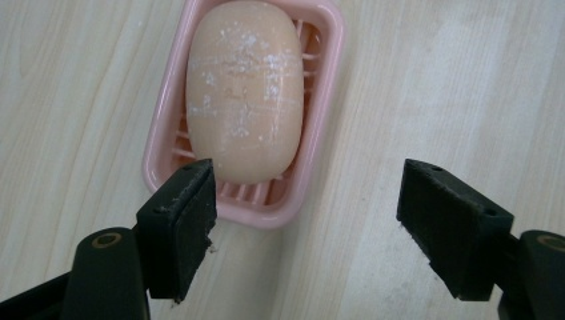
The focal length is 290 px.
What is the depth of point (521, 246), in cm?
6.3
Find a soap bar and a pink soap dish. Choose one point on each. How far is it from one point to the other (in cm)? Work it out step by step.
Soap bar: pixel (243, 90), depth: about 13.1 cm
Pink soap dish: pixel (313, 134), depth: about 14.3 cm
Gap in the image plane: about 3.8 cm
Depth gap = 14.3 - 13.1 = 1.2 cm
Distance = sqrt(gap in the image plane^2 + depth gap^2) = sqrt(3.8^2 + 1.2^2) = 4.0 cm
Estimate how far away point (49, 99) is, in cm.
18.2
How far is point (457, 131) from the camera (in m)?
0.171
